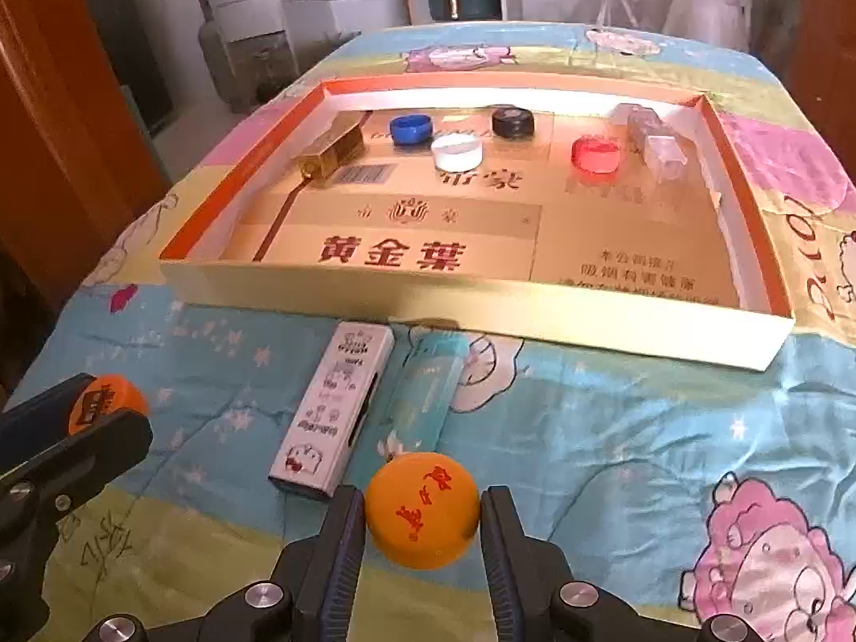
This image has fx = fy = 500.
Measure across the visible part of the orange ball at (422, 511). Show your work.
Physical span ≈ 3.1 cm
Opposite edges: (422, 451), (422, 569)
Span in pixels = 569 - 451 = 118 px
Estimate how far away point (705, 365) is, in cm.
18.4
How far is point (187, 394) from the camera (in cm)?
21.5
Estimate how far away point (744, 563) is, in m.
0.136
